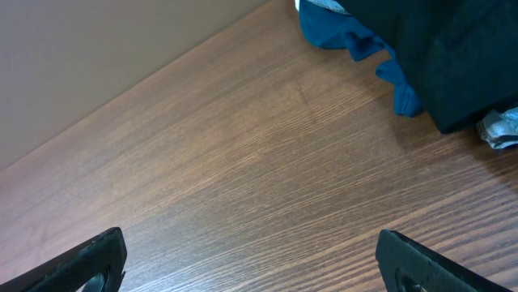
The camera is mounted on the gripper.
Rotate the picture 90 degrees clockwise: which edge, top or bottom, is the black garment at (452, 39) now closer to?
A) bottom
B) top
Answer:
A) bottom
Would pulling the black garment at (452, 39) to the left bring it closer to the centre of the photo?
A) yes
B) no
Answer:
A) yes
